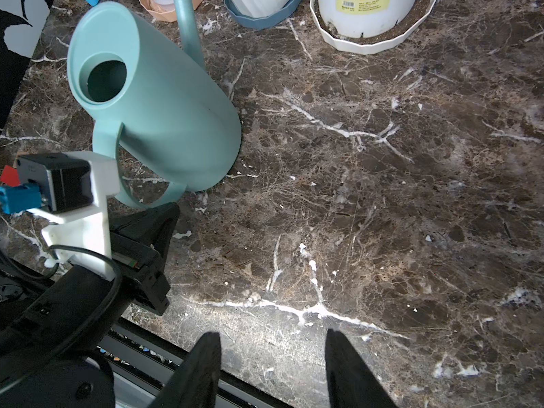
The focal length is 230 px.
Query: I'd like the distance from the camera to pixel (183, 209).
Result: Pixel (183, 209) sits about 0.346 metres away.
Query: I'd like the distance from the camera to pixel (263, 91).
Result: Pixel (263, 91) sits about 0.352 metres away.
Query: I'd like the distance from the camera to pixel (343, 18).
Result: Pixel (343, 18) sits about 0.306 metres away.
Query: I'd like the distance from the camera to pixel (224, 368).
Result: Pixel (224, 368) sits about 0.295 metres away.
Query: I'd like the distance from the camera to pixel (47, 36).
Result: Pixel (47, 36) sits about 0.481 metres away.
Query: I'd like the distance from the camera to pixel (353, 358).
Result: Pixel (353, 358) sits about 0.073 metres away.
